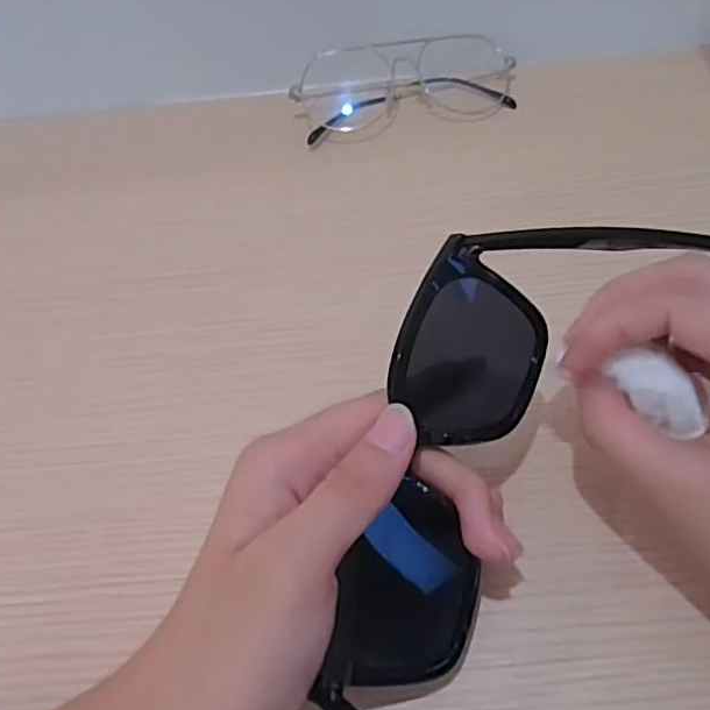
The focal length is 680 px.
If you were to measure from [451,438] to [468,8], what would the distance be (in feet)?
2.19

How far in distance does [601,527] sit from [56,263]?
0.28m

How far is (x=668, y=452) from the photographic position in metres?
0.21

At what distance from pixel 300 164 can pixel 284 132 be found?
0.098 feet

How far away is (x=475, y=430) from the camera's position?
0.24 m

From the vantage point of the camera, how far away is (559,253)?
32.8cm

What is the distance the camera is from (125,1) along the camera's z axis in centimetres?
77.4

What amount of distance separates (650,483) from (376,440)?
0.09m

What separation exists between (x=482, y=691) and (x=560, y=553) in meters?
0.06

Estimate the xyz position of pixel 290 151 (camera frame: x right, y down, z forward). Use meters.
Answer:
(-0.037, -0.118, 0.390)

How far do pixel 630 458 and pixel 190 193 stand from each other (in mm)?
267

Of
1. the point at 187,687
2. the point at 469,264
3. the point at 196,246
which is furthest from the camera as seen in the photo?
the point at 196,246

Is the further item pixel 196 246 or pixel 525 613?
pixel 196 246

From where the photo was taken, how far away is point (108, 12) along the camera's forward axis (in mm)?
771

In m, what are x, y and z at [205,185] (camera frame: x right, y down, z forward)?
(-0.083, -0.095, 0.378)

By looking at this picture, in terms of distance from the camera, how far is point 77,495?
0.30 m

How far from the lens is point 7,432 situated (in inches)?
12.41

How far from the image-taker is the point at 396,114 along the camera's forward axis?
0.40 metres

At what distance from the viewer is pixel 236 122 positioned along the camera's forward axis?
40.5 cm

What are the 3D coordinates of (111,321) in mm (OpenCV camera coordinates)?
(-118, -17, 335)

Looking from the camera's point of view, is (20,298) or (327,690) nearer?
(327,690)

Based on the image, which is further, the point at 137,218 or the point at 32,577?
the point at 137,218

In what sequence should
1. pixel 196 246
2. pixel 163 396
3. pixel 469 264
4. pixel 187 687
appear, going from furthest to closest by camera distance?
pixel 196 246 → pixel 163 396 → pixel 469 264 → pixel 187 687
